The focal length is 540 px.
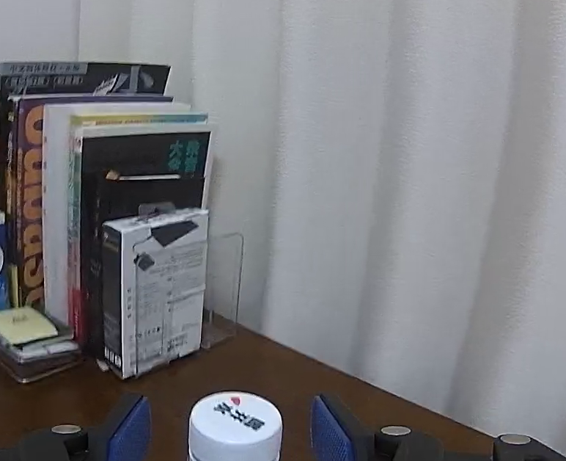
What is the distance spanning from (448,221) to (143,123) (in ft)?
1.009

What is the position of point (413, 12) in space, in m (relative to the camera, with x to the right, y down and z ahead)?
(0.123, -0.202, 0.471)

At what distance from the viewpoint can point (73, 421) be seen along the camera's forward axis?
0.416 m

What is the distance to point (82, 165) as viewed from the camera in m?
0.468

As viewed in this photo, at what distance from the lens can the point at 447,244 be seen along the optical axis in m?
0.501

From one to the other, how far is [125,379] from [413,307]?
0.938 feet

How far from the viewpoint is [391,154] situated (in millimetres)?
517

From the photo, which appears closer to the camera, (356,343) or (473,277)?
(473,277)

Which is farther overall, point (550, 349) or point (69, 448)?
point (550, 349)

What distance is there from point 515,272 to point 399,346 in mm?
141

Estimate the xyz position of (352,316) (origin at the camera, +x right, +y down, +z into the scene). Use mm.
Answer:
(76, 91, 585)

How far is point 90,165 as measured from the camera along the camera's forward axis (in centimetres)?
47.3

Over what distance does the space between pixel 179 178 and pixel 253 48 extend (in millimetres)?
184

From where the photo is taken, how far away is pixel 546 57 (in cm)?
40.8

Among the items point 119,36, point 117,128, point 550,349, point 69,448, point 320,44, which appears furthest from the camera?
point 119,36

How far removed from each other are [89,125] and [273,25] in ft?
0.764

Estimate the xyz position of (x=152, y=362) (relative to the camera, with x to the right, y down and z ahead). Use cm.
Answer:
(-12.3, 12.4, 49.8)

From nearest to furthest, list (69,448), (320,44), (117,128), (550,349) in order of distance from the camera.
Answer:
(69,448) < (550,349) < (117,128) < (320,44)

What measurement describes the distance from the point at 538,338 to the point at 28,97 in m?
0.526

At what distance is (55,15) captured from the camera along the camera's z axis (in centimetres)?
76.2

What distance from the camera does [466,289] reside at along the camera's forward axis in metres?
0.508

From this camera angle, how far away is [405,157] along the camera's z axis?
49.5cm

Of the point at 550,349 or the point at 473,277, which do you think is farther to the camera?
the point at 473,277
